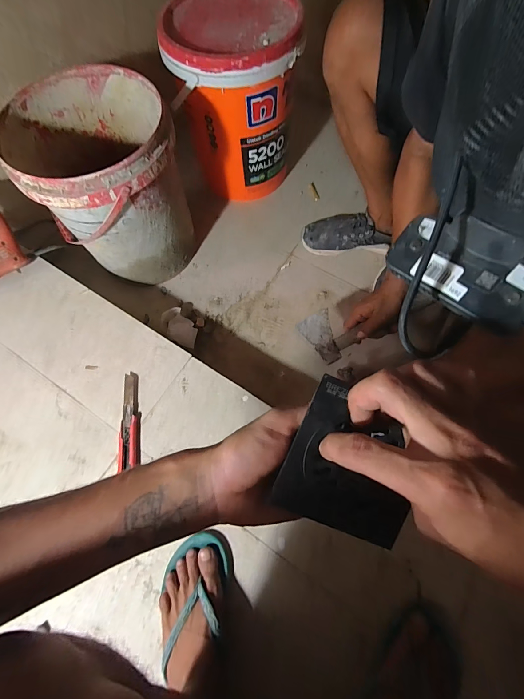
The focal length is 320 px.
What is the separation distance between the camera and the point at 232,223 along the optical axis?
91.5 cm

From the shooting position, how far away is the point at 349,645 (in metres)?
0.502

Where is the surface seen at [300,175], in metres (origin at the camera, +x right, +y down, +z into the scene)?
(0.121, -0.545, 0.963)

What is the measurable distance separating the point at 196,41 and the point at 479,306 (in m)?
0.796

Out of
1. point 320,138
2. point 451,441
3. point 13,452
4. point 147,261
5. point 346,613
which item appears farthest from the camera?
point 320,138

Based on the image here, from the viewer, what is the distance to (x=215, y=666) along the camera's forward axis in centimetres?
47.7

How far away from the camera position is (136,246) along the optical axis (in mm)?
697

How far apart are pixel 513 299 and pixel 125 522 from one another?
0.298 m

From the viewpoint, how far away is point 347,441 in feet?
0.608

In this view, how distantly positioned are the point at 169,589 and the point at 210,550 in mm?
79

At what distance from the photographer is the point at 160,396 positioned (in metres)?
0.634

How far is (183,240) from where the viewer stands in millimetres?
796

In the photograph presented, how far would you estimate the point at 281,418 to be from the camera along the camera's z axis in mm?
226

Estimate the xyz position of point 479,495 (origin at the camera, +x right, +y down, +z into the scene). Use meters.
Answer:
(0.099, 0.066, 0.150)

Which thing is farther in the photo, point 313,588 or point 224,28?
point 224,28

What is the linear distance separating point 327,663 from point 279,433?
1.615ft

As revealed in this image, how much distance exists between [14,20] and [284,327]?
2.709ft

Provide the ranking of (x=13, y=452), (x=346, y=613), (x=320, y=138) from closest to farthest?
(x=346, y=613) < (x=13, y=452) < (x=320, y=138)

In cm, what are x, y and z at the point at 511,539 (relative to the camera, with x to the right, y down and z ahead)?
(11.2, 8.5, 14.9)

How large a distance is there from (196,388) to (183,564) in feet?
0.943

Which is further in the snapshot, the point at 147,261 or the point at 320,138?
the point at 320,138

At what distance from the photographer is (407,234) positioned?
246 mm

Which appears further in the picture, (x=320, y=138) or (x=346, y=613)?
(x=320, y=138)
